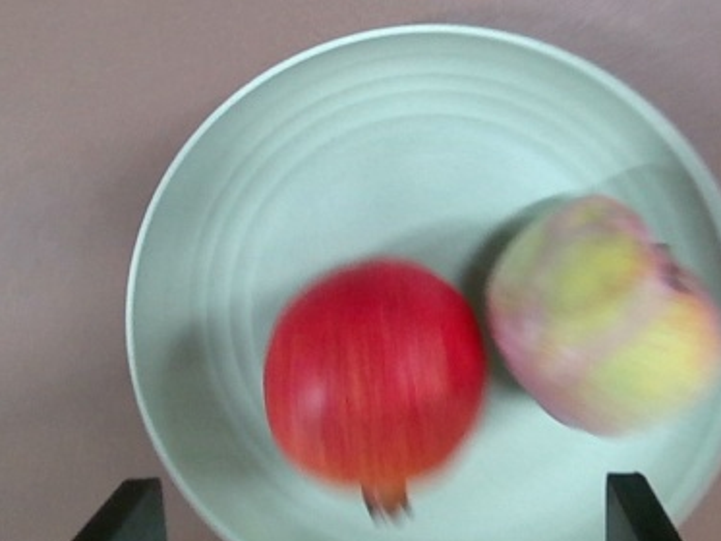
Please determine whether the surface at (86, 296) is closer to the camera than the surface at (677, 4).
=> Nope
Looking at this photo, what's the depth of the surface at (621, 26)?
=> Measured from the camera, the surface at (621, 26) is 25.6 cm away.
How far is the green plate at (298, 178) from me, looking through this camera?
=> From where the picture was taken, the green plate at (298, 178) is about 28.0 cm away.
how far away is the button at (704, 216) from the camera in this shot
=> I can't find the button in this picture.
